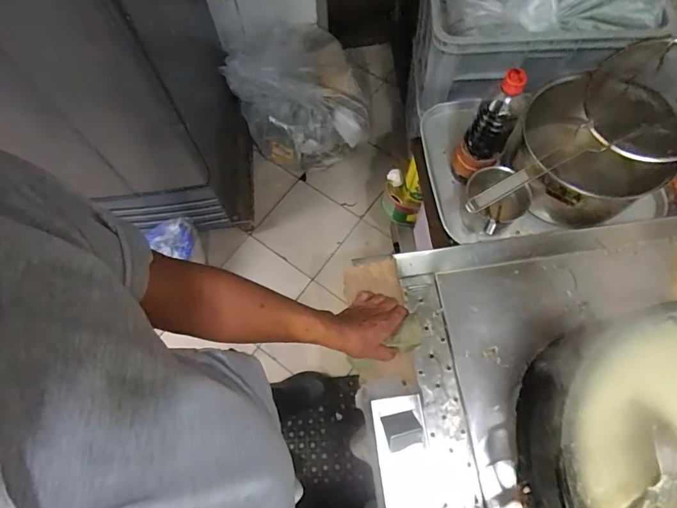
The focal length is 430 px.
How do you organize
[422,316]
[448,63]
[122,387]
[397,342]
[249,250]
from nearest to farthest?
[122,387] < [397,342] < [422,316] < [448,63] < [249,250]

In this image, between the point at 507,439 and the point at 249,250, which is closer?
the point at 507,439

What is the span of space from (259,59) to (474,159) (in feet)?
2.859

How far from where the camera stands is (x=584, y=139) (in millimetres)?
845

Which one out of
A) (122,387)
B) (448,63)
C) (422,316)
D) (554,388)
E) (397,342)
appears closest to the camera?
(122,387)

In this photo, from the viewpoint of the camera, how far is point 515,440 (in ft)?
2.340

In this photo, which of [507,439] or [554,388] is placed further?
[507,439]

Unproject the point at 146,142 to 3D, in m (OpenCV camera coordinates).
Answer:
(-0.485, -0.282, 1.096)

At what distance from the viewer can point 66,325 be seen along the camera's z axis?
24.1cm

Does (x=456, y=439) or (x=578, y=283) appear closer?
(x=456, y=439)

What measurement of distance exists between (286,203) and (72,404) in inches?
57.59

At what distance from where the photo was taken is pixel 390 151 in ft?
5.844

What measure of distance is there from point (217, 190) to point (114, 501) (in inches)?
51.23

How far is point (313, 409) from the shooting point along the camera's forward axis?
138.3 centimetres

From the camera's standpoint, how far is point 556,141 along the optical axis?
2.917 feet

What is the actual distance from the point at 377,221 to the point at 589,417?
1139mm

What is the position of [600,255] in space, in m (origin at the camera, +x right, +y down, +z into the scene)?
(0.482, 0.003, 0.798)

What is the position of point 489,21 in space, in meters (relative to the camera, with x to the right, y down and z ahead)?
(0.363, -0.561, 1.047)

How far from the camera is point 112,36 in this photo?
2.767ft

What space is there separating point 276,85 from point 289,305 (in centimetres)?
105.3

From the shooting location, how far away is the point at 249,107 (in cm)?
148.0

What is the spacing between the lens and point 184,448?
0.988 feet

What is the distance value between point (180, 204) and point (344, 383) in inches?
30.29
